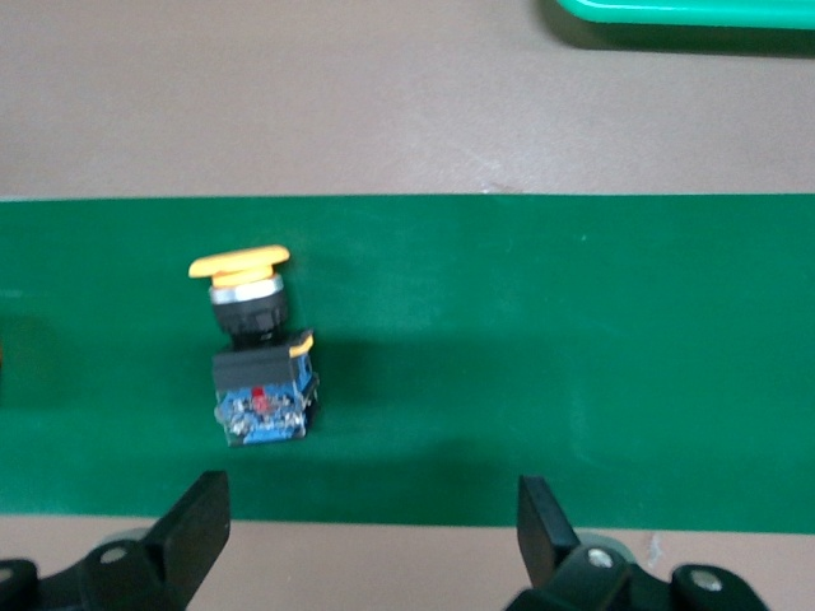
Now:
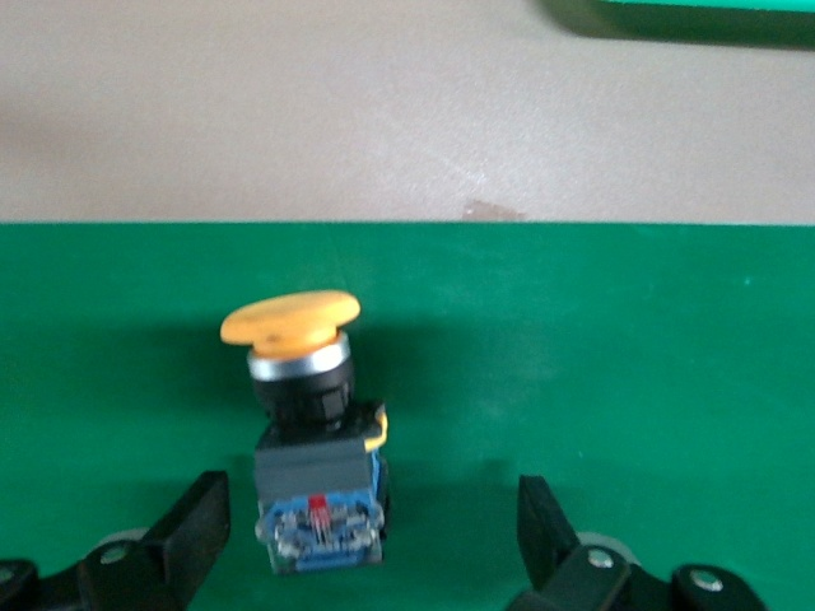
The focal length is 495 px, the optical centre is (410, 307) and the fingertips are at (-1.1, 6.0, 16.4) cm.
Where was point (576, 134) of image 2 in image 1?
[573, 128]
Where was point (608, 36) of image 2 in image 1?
[599, 48]
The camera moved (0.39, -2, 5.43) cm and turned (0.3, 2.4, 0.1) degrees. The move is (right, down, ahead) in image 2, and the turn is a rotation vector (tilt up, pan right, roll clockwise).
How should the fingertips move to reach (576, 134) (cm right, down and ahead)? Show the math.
Same point in image 1: (573, 128)
Lens distortion: small
With the camera's turn undone = (573, 128) rotated by (-0.3, -2.4, -0.1) degrees = (550, 133)
Disparity in x = 550 - 576 = -26 px
Pixels from centre = 550 - 410 = 140 px
Depth = (focal length * move right - pixels from centre * move ahead) / disparity = (495 * 0.39 - 140 * 5.43) / (-26) = (193.05 - 760.2) / (-26) = -567.15 / (-26) = 21.8 cm
Right of the camera = (x - centre x) * depth / focal length = (576 - 410) * 21.8 / 495 = 7.3 cm
Down from the camera = (y - centre y) * depth / focal length = (134 - 307) * 21.8 / 495 = -7.6 cm
Offset = (right, down, depth) - fingertips = (7.3, -7.6, 21.8) - (-1.1, 6.0, 16.4) = (8.4, -13.6, 5.4) cm
Is that point where the fingertips would close? no
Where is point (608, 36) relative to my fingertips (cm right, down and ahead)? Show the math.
Same point in image 1: (599, 48)
Lens distortion: small
With the camera's turn undone = (599, 48) rotated by (-0.3, -2.4, -0.1) degrees = (575, 55)
Disparity in x = 575 - 608 = -33 px
Pixels from centre = 575 - 410 = 165 px
Depth = (focal length * move right - pixels from centre * move ahead) / disparity = (495 * 0.39 - 165 * 5.43) / (-33) = (193.05 - 895.95) / (-33) = -702.9 / (-33) = 21.3 cm
Right of the camera ≈ 8.6 cm
Down from the camera ≈ -11.8 cm
Offset = (right, down, depth) - fingertips = (8.6, -11.8, 21.3) - (-1.1, 6.0, 16.4) = (9.7, -17.8, 4.9) cm
Is that point where the fingertips would close? no
